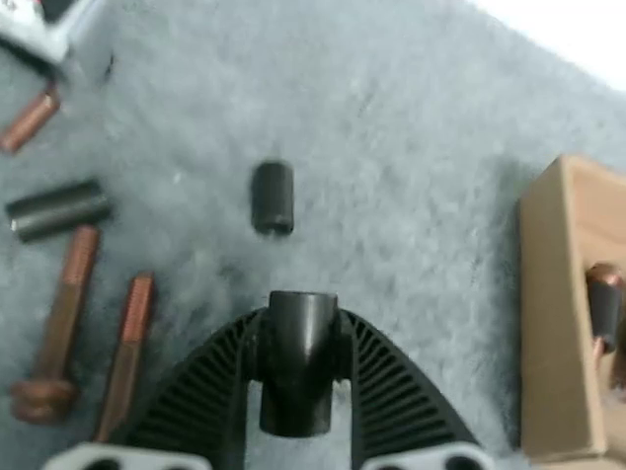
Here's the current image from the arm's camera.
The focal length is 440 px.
Operator: What's the depth to the spot at pixel (476, 207)?
A: 43 inches
B: 10 inches
C: 21 inches
Robot: B
Operator: The spot at pixel (526, 273) is how far from the spot at pixel (117, 137)?
A: 8 inches
B: 17 inches
C: 4 inches
Robot: A
Operator: How far from the spot at pixel (252, 221) is the spot at pixel (476, 207)?
A: 2 inches
B: 3 inches
C: 9 inches
D: 5 inches
Robot: D
Operator: How far does the camera sit from the spot at pixel (178, 224)?
A: 2 inches
B: 8 inches
C: 4 inches
Robot: B
